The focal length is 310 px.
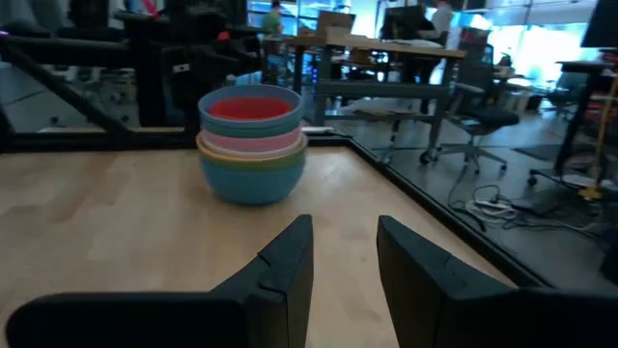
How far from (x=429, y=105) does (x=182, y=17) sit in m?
3.037

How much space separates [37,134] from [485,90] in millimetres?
3108

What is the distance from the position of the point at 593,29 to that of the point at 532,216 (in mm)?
1356

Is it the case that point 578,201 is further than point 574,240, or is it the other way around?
point 578,201

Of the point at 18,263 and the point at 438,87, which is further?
the point at 438,87

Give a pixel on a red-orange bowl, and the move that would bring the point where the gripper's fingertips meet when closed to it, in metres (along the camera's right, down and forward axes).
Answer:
[249,104], offset (-0.113, -0.135, 0.419)

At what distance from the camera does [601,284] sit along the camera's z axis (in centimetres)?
154.0

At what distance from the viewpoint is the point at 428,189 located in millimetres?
2493

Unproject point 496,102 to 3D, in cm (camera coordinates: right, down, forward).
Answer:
(175.7, -67.8, 296.3)

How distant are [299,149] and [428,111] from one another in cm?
303.8

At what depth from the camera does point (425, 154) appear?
307.2 cm

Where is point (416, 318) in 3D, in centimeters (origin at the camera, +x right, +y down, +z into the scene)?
(2.4, 3.3, 7.2)

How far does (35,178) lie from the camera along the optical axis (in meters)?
0.510

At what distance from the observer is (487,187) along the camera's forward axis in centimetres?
254.2

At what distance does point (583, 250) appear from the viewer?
5.917 ft

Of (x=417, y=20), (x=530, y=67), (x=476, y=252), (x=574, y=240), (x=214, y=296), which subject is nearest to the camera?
(x=214, y=296)

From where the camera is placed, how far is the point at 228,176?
0.453m

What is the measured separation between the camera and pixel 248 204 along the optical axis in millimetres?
486
